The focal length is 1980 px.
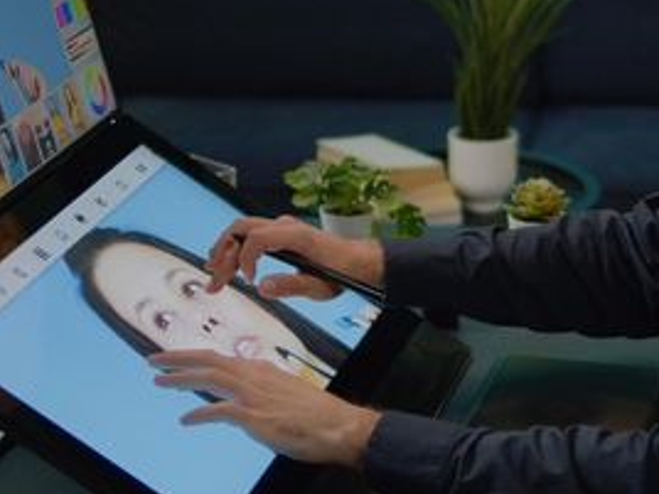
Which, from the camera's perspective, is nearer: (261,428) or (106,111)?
(261,428)

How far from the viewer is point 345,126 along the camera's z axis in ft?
13.2

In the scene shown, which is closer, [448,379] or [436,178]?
[448,379]

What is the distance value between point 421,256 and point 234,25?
2346 mm

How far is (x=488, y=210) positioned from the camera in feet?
9.44

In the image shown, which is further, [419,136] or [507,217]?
[419,136]

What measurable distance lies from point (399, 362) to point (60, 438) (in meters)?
0.53

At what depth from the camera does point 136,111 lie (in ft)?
13.8

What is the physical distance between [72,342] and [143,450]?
12 centimetres

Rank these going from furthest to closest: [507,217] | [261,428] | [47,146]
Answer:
[507,217] > [47,146] > [261,428]

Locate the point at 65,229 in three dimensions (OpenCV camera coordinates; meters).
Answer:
(-0.24, -0.02, 1.82)

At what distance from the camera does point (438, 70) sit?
420 cm

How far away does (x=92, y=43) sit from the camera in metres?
2.05

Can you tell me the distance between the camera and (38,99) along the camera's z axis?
6.32 feet

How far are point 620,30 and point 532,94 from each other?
23 centimetres

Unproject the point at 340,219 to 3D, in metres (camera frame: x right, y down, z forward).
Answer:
(0.01, -0.03, 2.38)

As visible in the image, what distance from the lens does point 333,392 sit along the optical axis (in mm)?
1898

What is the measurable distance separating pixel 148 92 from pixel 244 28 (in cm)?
27

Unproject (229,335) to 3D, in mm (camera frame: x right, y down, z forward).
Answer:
(-92, 82, 1861)

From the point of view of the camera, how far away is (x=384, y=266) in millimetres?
2002

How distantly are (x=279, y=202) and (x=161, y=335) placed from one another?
1879 mm

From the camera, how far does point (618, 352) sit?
2.10m

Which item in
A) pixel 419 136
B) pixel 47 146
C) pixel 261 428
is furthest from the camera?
pixel 419 136
